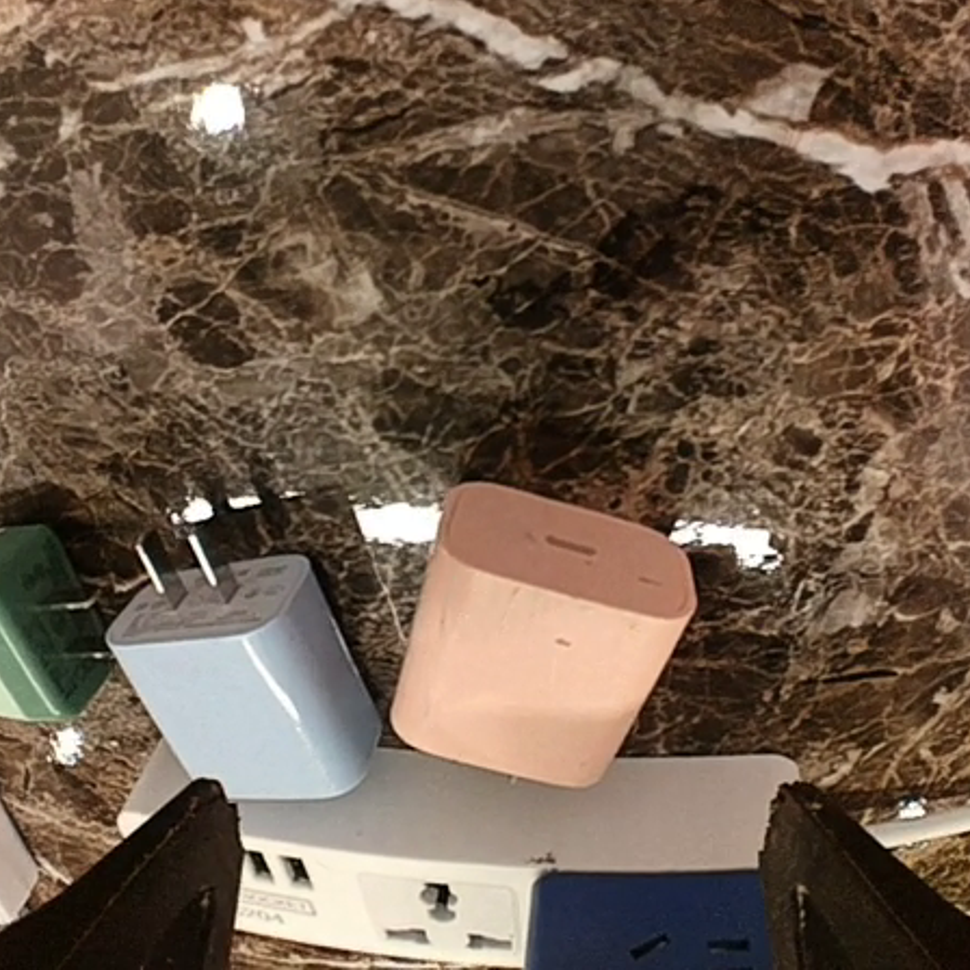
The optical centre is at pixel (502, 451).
Assuming camera axes x right, y down, z forward, what's the position vector of the pink adapter with respect to the gripper fingertips, in cm?
Answer: (0.8, -2.9, 1.4)
Describe the plug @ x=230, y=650's position with the gripper's fingertips as the reference point: three values x, y, z in cm, camera axes x right, y down, z forward.
Answer: (-4.7, -1.8, 2.6)
